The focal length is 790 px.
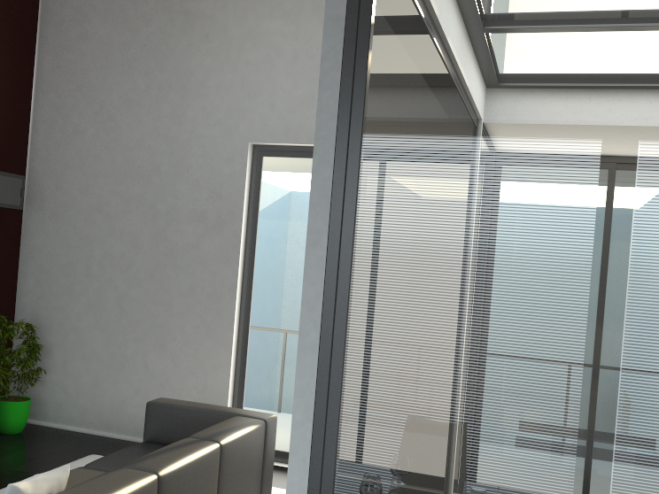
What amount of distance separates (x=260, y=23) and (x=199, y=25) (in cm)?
57

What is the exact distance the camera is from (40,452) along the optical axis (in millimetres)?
6231

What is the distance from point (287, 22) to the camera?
6664 mm

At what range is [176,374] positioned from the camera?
6.82 metres

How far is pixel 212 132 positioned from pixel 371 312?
209 inches

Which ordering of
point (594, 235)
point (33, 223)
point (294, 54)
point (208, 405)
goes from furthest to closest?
point (33, 223), point (294, 54), point (208, 405), point (594, 235)

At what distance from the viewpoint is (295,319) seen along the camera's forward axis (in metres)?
6.65

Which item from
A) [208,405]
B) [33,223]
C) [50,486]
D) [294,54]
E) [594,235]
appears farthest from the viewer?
[33,223]

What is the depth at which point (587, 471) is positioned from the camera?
5.29 ft

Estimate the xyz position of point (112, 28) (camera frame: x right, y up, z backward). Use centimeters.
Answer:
(-198, 200, -712)

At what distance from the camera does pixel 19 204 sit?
267 inches

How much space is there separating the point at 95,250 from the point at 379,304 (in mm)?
5800

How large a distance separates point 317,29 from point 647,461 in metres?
5.53

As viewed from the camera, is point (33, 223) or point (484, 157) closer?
point (484, 157)

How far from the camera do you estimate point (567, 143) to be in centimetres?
165

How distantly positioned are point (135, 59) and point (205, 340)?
2.61 metres

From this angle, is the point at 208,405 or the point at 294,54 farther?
the point at 294,54

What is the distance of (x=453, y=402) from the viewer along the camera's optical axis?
66.4 inches

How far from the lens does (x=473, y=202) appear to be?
5.55ft

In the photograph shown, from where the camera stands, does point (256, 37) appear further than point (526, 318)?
Yes

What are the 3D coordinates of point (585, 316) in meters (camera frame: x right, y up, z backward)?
(0.52, -0.14, -1.62)

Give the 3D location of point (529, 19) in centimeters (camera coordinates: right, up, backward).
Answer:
(42, 47, -168)

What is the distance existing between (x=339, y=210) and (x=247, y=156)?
199 inches
